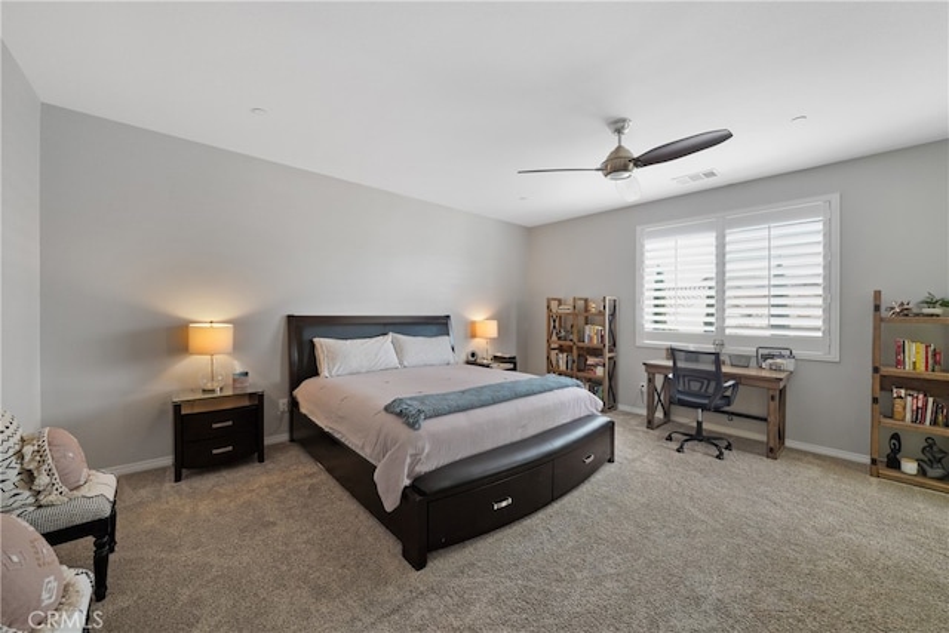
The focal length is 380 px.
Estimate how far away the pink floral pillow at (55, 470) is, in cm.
165.9
